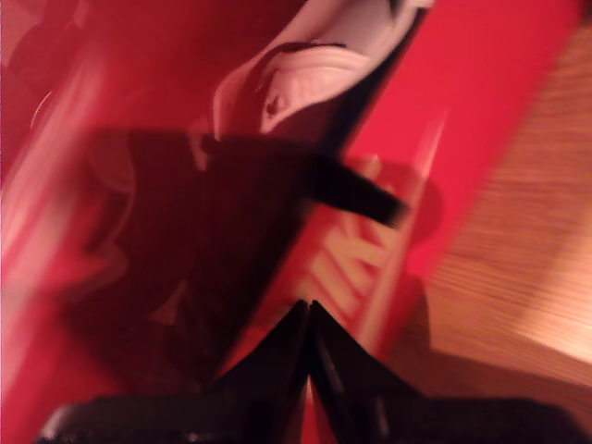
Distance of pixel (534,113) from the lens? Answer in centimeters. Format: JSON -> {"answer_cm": 17.8}
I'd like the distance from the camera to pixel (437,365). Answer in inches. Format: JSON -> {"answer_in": 6.6}
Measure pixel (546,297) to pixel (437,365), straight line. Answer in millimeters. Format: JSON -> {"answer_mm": 48}
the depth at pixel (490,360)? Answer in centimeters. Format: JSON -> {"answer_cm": 15.6}
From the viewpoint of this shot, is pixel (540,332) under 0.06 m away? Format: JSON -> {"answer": false}
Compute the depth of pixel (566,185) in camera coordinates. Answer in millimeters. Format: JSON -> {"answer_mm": 160}
